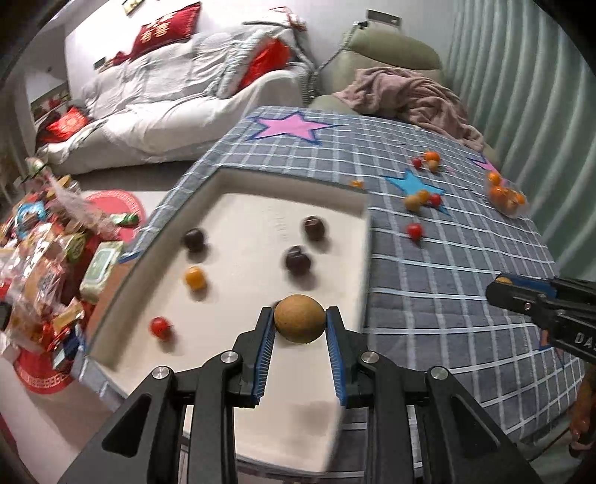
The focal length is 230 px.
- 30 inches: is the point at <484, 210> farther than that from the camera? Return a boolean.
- false
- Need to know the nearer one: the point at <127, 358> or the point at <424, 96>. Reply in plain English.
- Closer: the point at <127, 358>
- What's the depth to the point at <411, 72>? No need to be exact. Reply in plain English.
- That's 31 inches.
